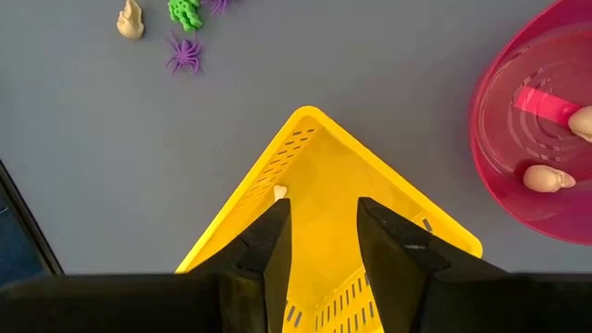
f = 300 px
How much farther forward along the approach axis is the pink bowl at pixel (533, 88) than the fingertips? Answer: About 0.073 meters.
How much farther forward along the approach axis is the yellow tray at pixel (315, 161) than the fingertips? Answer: About 0.098 meters.
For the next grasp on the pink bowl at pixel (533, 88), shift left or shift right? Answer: Right.
